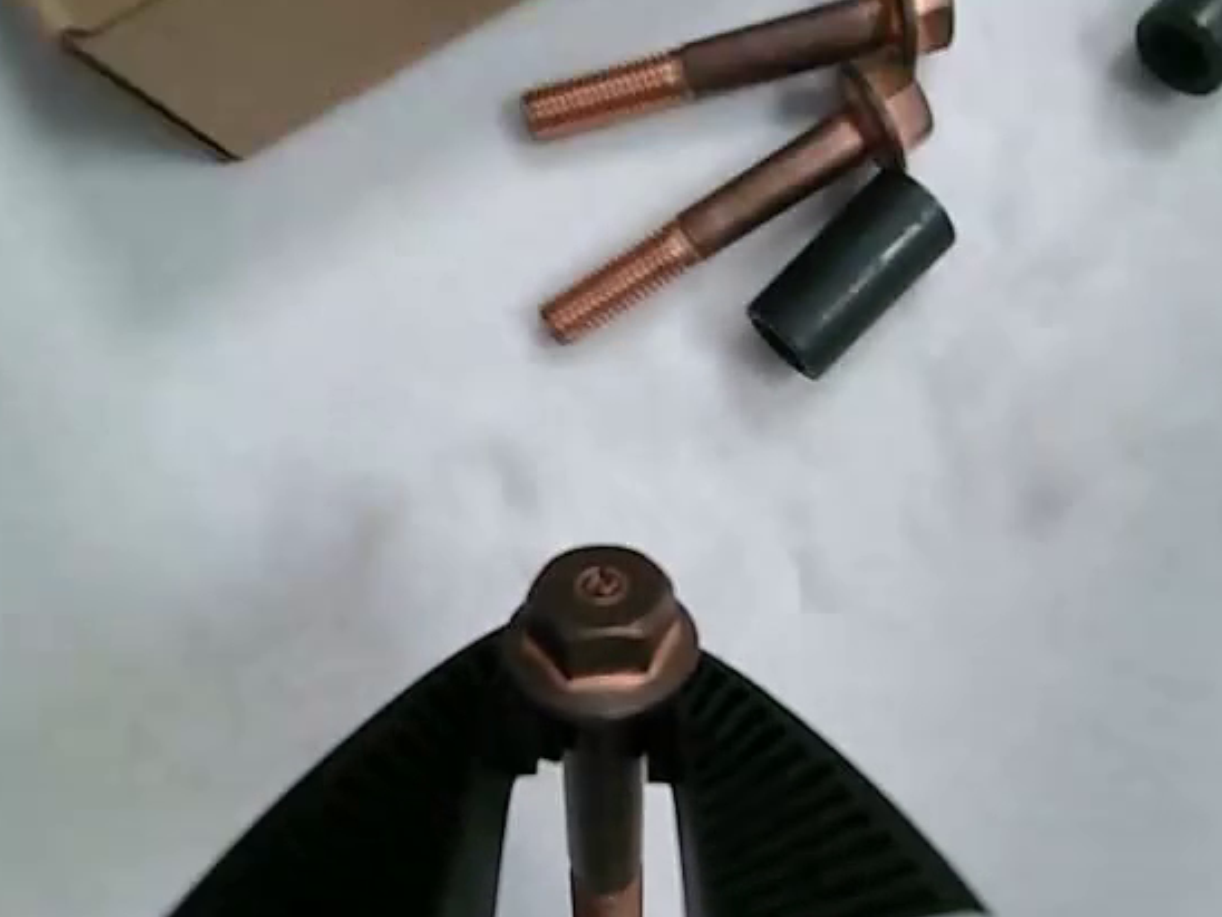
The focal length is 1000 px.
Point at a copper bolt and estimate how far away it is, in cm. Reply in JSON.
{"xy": [904, 16], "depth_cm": 16.5}
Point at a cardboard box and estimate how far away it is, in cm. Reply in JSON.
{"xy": [239, 54], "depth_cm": 15.9}
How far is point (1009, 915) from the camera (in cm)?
18.2
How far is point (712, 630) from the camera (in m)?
0.186
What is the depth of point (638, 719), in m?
0.114
